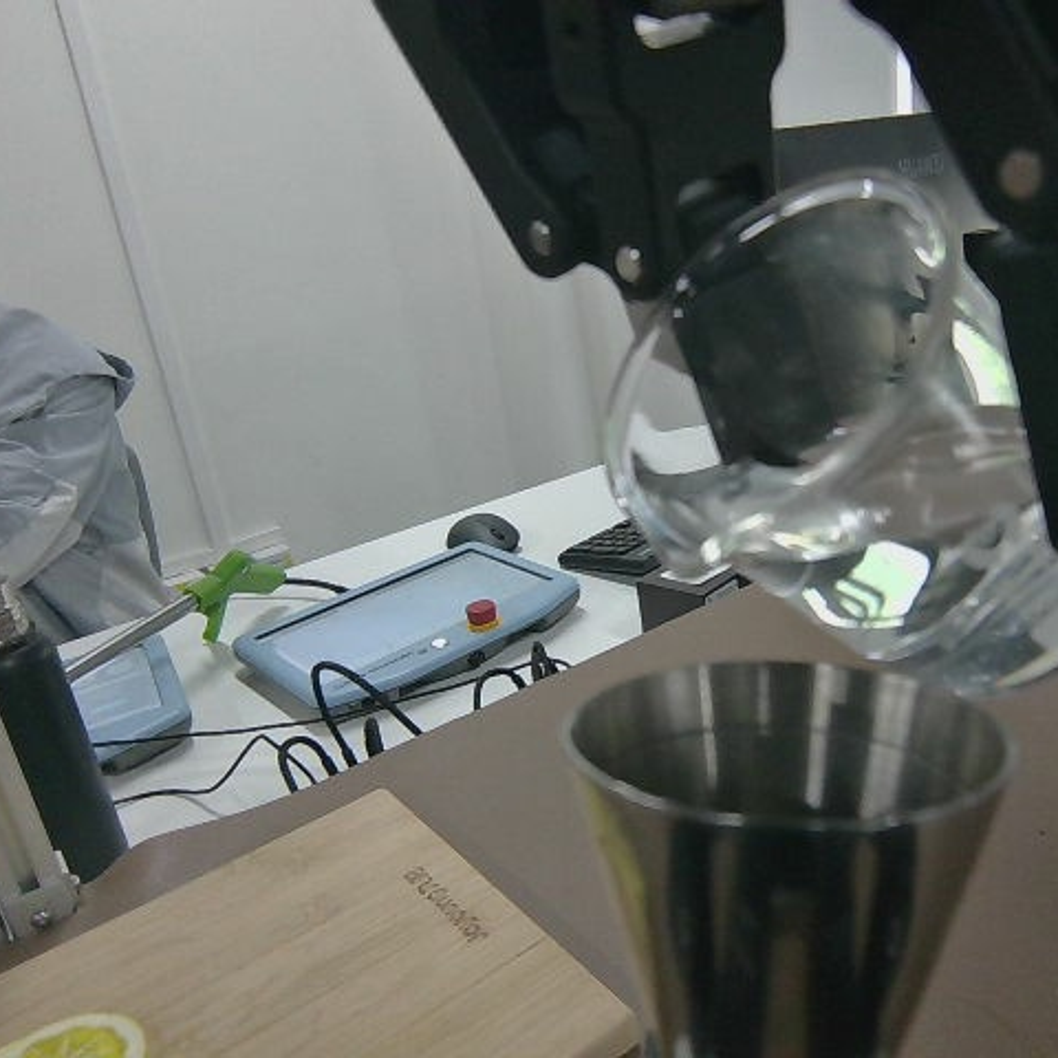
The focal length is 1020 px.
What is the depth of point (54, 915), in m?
0.522
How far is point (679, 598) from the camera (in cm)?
93.4
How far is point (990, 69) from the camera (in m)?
0.102
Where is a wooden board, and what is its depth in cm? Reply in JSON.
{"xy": [353, 937], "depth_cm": 47.5}
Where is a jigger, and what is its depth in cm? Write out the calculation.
Position in the image: (759, 865)
Edge pixels: (605, 860), (973, 860)
Apparent size = 973 - 605 = 368 px
Physical size ≈ 4.0 cm
Distance from the camera = focal length * physical size / apparent size = 1020 * 4.0 / 368 = 11.1 cm
